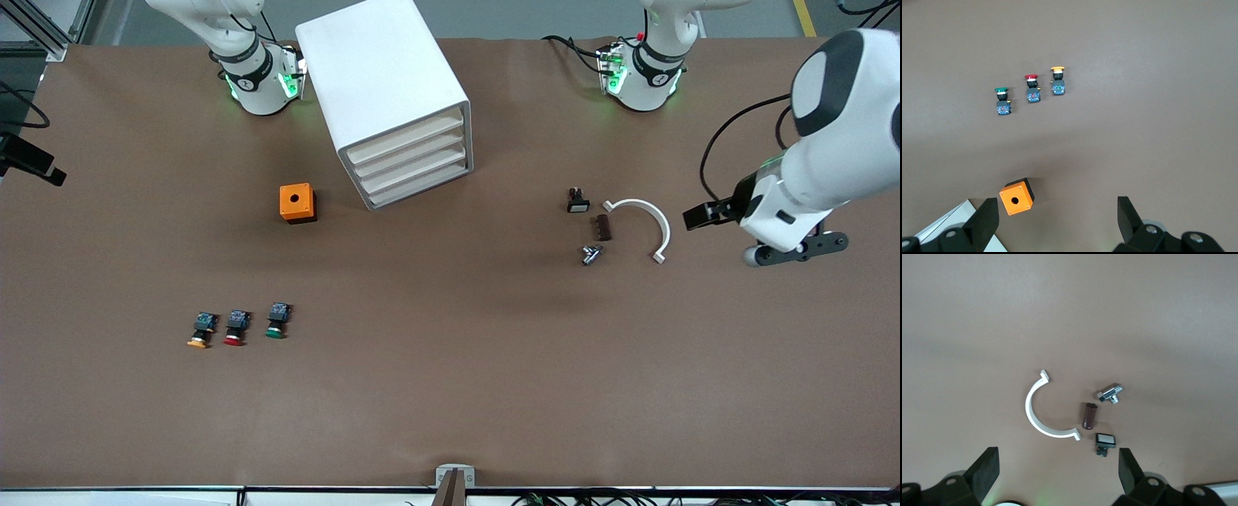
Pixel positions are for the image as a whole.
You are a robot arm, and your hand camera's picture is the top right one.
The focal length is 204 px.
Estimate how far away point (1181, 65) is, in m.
0.593
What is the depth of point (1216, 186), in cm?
64.3
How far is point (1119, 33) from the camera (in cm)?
58.5
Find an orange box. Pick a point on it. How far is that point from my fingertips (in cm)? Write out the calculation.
Where the fingertips would meet: at (1057, 200), depth ≈ 16.4 cm
Orange box: at (1017, 197), depth ≈ 59.8 cm
Ahead = object depth - fingertip depth = 59.8 - 16.4 = 43.4 cm
Right of the fingertips ≈ -14.9 cm
Down from the fingertips ≈ 14.8 cm
Distance = sqrt(ahead^2 + right^2 + down^2) = sqrt(43.4^2 + (-14.9)^2 + 14.8^2) = 48.2 cm
